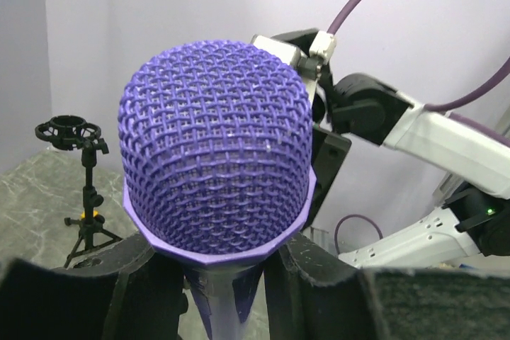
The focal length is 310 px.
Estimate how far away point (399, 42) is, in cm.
60.1
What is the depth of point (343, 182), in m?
0.755
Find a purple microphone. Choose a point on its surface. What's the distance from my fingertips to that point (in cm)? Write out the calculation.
Where the fingertips would meet: at (227, 207), depth ≈ 14.9 cm
Purple microphone: at (214, 117), depth ≈ 6.9 cm
Ahead = object depth − fingertip depth = 6.9 − 14.9 = -8.0 cm
Right of the fingertips ≈ 0.0 cm
Down from the fingertips ≈ -3.0 cm
Total distance = √(ahead² + right² + down²) = √((-8.0)² + 0.0² + (-3.0)²) = 8.5 cm
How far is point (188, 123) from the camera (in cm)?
6.8
